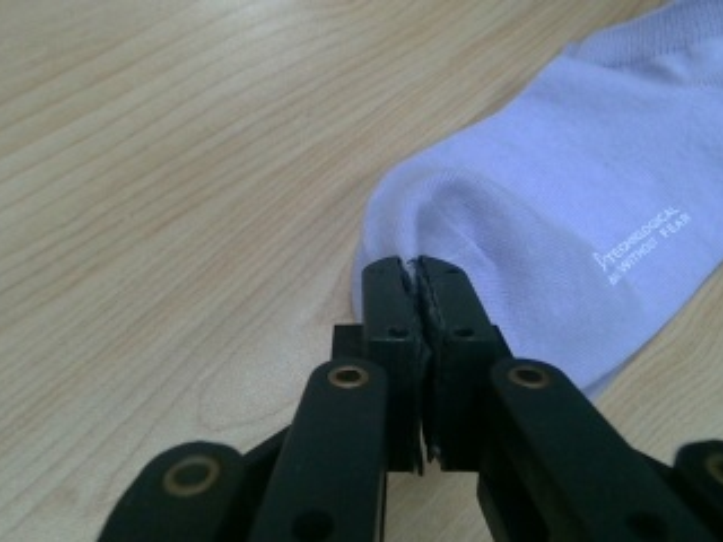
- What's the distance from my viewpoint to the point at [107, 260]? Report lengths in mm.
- 146 mm
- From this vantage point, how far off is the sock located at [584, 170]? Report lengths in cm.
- 16.0 cm
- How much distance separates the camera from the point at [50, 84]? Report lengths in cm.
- 17.1 cm
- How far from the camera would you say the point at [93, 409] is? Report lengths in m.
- 0.129 m
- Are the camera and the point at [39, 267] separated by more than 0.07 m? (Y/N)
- Y
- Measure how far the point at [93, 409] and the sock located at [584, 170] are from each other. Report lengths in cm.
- 16.2 cm
